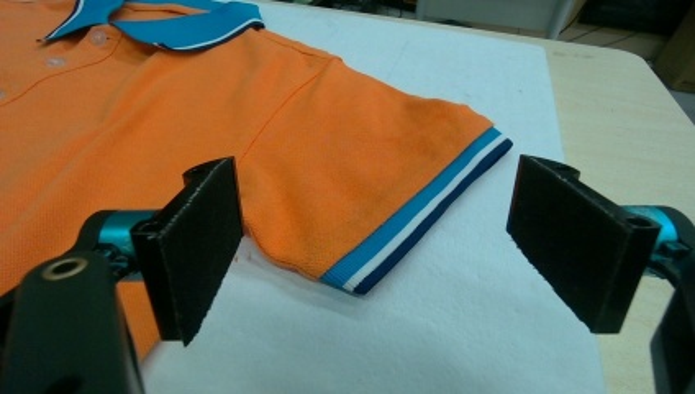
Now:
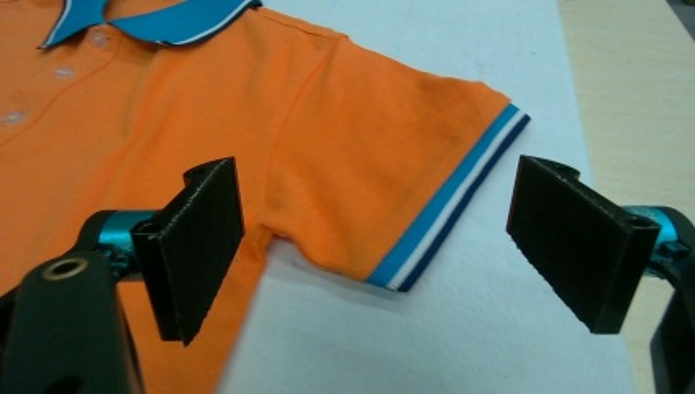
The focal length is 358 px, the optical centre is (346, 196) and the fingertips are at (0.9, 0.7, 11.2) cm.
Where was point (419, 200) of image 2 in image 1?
[391, 206]
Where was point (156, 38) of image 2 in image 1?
[154, 41]
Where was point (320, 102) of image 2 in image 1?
[304, 111]
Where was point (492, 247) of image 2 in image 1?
[463, 259]
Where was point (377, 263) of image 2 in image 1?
[337, 261]
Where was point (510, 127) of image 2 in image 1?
[491, 147]
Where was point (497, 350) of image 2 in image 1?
[458, 366]
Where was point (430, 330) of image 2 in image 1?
[385, 339]
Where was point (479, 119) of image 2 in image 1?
[460, 137]
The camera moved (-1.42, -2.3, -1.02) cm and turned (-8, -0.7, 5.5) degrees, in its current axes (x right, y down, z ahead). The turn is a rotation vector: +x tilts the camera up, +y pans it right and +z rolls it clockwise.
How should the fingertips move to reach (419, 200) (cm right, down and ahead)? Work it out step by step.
Match in image 1: (391, 206)
Lens distortion: small
Without the rotation = (391, 206) rotated by (8, 0.7, -5.5) degrees = (394, 151)
Disparity in y = 151 - 200 = -49 px
Pixels from centre = 151 - 196 = -45 px
Depth = (focal length * move down - pixels from centre * move ahead) / disparity = (358 * (-2.3) - (-45) * (-1.02)) / (-49) = (-823.4 - 45.9) / (-49) = -869.3 / (-49) = 17.7 cm
Right of the camera = (x - centre x) * depth / focal length = (419 - 346) * 17.7 / 358 = 3.6 cm
Down from the camera = (y - centre y) * depth / focal length = (200 - 196) * 17.7 / 358 = 0.2 cm
From the fingertips = (right, down, depth) - fingertips = (3.6, 0.2, 17.7) - (0.9, 0.7, 11.2) = (2.7, -0.5, 6.5) cm
Would the fingertips close on that exact spot? no
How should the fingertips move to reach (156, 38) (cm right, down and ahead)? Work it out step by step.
Match in image 1: (154, 41)
Lens distortion: small
Without the rotation = (154, 41) rotated by (8, 0.7, -5.5) degrees = (129, 0)
Disparity in y = 0 - 38 = -38 px
Pixels from centre = 0 - 196 = -196 px
Depth = (focal length * move down - pixels from centre * move ahead) / disparity = (358 * (-2.3) - (-196) * (-1.02)) / (-38) = (-823.4 - 199.92) / (-38) = -1023.32 / (-38) = 26.9 cm
Right of the camera ~ -14.5 cm
Down from the camera ~ -12.0 cm
From the fingertips = (right, down, depth) - fingertips = (-14.5, -12.0, 26.9) - (0.9, 0.7, 11.2) = (-15.4, -12.7, 15.7) cm
Would the fingertips close on that exact spot? no
